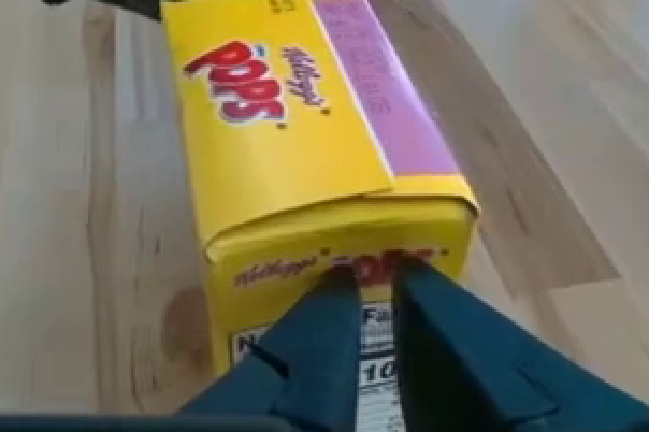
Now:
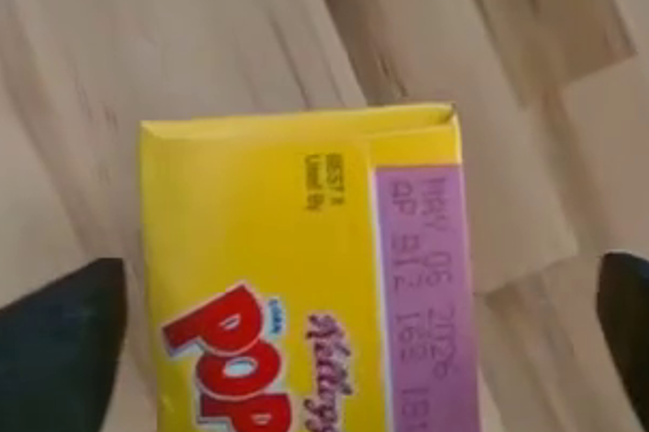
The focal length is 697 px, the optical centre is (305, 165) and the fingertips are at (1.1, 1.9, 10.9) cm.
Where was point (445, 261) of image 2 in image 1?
[367, 31]
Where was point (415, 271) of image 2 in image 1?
[348, 32]
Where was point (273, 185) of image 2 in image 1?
[256, 6]
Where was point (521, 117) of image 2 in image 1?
[513, 305]
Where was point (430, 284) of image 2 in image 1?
[361, 37]
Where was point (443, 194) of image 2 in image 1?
[357, 9]
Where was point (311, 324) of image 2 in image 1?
[284, 51]
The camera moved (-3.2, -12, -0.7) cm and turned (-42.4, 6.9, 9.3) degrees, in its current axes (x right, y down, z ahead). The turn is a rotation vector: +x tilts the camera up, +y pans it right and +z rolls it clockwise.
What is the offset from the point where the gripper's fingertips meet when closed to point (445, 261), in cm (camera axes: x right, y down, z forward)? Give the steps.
In image 1: (367, 31)
Lens distortion: small
With the camera's turn undone = (367, 31) rotated by (42.4, -6.9, -9.3) degrees = (191, -774)
Shift in y = -774 - 261 = -1035 px
Pixels from centre = -774 - 165 = -939 px
Depth = (focal length * move down - pixels from centre * move ahead) / shift = (697 * (-12) - (-939) * (-0.7)) / (-1035) = (-8364 - 657.3) / (-1035) = -9021.3 / (-1035) = 8.7 cm
Right of the camera = (x - centre x) * depth / focal length = (445 - 305) * 8.7 / 697 = 1.7 cm
Down from the camera = (y - centre y) * depth / focal length = (261 - 165) * 8.7 / 697 = 1.2 cm
From the fingertips = (right, down, depth) - fingertips = (1.7, 1.2, 8.7) - (1.1, 1.9, 10.9) = (0.6, -0.7, -2.2) cm
If I closed now, would that point be between the fingertips? maybe
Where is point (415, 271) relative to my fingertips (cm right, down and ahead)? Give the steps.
In image 1: (348, 32)
Lens distortion: small
With the camera's turn undone = (348, 32) rotated by (42.4, -6.9, -9.3) degrees = (161, -767)
Shift in y = -767 - 271 = -1038 px
Pixels from centre = -767 - 165 = -932 px
Depth = (focal length * move down - pixels from centre * move ahead) / shift = (697 * (-12) - (-932) * (-0.7)) / (-1038) = (-8364 - 652.4) / (-1038) = -9016.4 / (-1038) = 8.7 cm
Right of the camera = (x - centre x) * depth / focal length = (415 - 305) * 8.7 / 697 = 1.4 cm
Down from the camera = (y - centre y) * depth / focal length = (271 - 165) * 8.7 / 697 = 1.3 cm
From the fingertips = (right, down, depth) - fingertips = (1.4, 1.3, 8.7) - (1.1, 1.9, 10.9) = (0.3, -0.6, -2.2) cm
If I closed now, would that point be between the fingertips? maybe
